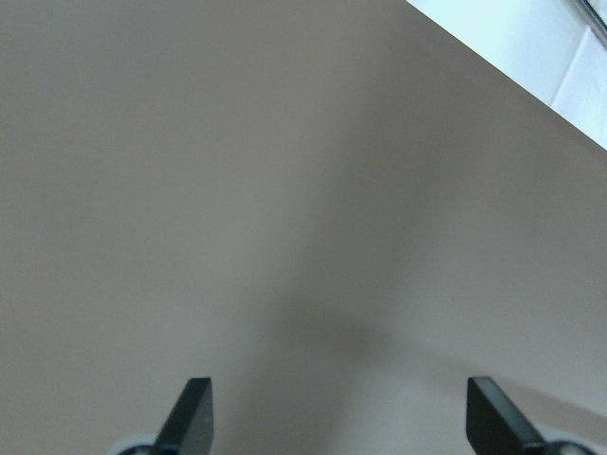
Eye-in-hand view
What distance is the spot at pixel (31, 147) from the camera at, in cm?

Around 34.1 cm.

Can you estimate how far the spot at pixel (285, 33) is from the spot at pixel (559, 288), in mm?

Around 460 mm.

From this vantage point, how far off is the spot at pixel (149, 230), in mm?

Around 360 mm.

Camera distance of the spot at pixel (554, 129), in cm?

Around 55.1 cm.

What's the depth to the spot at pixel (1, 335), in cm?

Around 30.5 cm.

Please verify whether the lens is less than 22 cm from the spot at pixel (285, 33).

No.

